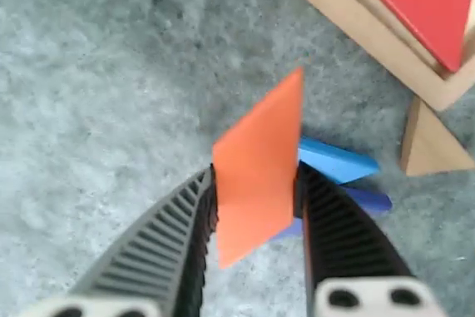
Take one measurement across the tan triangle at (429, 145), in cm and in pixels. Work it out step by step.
Real size ≈ 2.4 cm
Edge pixels: (402, 168), (447, 130)
Apparent size = √((447 − 402)² + (168 − 130)²) = 59 px
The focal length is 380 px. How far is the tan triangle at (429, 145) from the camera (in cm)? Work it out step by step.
Depth = focal length × real size / apparent size = 380 × 2.4 / 59 = 15.5 cm
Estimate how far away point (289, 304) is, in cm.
21.6
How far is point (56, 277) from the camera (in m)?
0.196
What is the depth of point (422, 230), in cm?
19.4
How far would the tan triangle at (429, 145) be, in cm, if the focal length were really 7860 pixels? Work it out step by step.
Depth = focal length × real size / apparent size = 7860 × 2.4 / 59 = 319.7 cm
